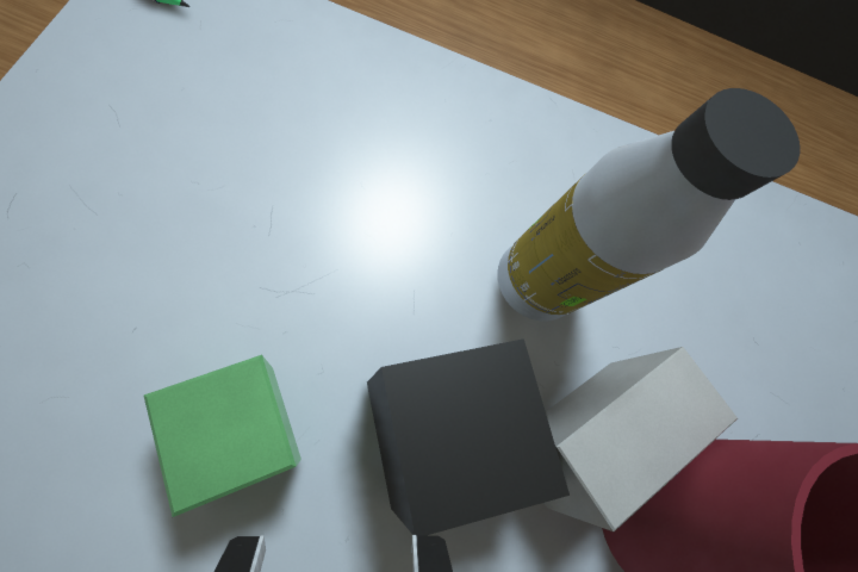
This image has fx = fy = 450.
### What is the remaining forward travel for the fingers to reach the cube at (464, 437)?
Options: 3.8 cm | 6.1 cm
6.1 cm

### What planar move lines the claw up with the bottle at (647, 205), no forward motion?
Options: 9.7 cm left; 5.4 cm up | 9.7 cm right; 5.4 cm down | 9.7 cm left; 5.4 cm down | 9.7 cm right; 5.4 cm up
9.7 cm right; 5.4 cm up

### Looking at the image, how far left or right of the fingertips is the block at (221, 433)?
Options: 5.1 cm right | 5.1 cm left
5.1 cm left

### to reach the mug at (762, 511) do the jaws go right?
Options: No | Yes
Yes

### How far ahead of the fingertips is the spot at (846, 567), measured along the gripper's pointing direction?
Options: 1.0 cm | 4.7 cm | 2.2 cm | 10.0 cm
4.7 cm

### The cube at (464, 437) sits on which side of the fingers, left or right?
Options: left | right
right

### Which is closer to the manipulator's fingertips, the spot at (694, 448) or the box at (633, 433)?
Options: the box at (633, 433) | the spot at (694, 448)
the box at (633, 433)

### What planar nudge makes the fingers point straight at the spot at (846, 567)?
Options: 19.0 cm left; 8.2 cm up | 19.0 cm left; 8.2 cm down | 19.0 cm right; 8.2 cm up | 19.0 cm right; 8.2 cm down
19.0 cm right; 8.2 cm down

